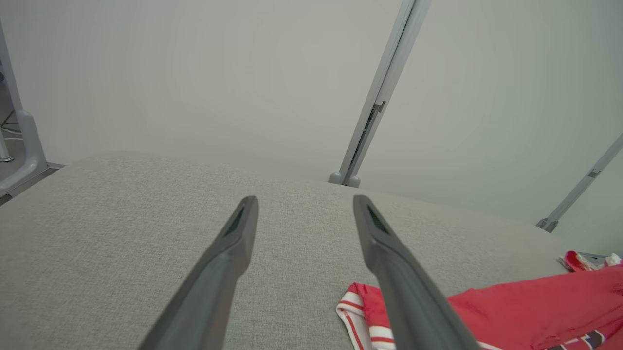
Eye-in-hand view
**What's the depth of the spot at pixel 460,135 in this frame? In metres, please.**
0.782

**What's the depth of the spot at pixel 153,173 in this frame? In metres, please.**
0.358

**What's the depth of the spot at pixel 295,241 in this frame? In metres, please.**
0.296

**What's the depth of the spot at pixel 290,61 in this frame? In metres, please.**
0.630

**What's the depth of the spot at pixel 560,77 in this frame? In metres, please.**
0.701

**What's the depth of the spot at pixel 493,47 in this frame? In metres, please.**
0.647

